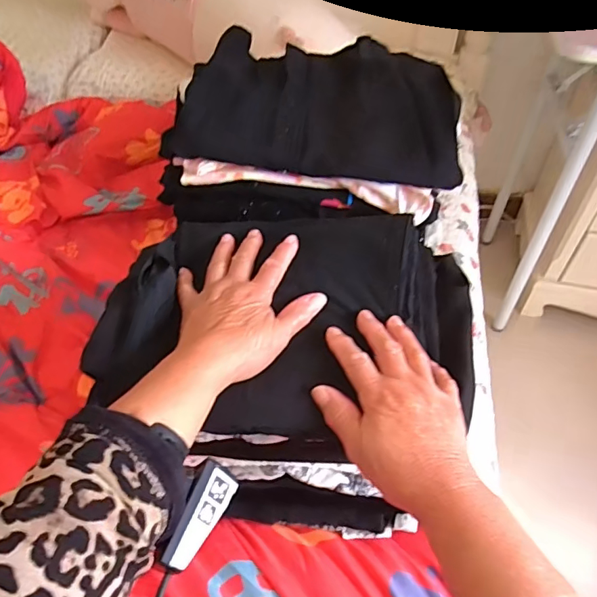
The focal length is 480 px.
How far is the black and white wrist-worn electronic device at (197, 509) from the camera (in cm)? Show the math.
Opposite edges: (224, 468), (172, 571)
Physical size ≈ 7.5 cm
Size in pixels = √((224 - 172)² + (571 - 468)²) = 115 px
Depth = focal length · physical size / size in pixels = 480 · 7.5 / 115 = 31.3 cm
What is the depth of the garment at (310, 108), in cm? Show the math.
Opposite edges: (161, 141), (462, 172)
Physical size ≈ 36.8 cm
Size in pixels = √((462 - 161)² + (172 - 141)²) = 303 px
Depth = focal length · physical size / size in pixels = 480 · 36.8 / 303 = 58.3 cm
